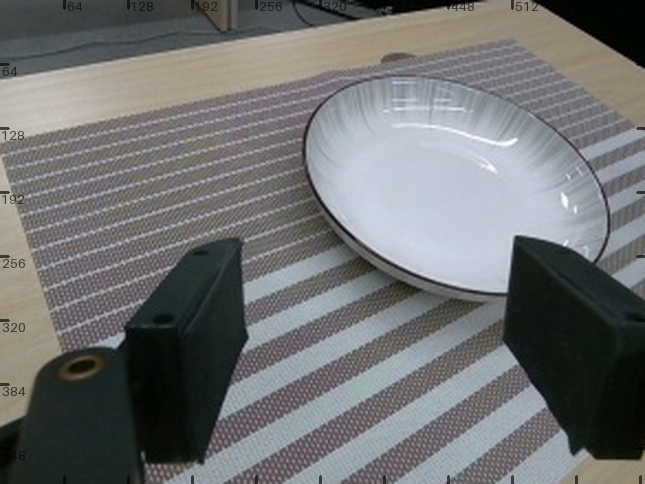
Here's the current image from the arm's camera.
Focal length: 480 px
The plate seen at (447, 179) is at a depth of 31cm.
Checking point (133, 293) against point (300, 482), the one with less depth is point (300, 482).
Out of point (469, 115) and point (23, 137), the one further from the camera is point (469, 115).
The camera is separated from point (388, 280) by 26cm.
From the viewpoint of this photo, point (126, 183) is 28cm away.
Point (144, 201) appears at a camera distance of 27cm.
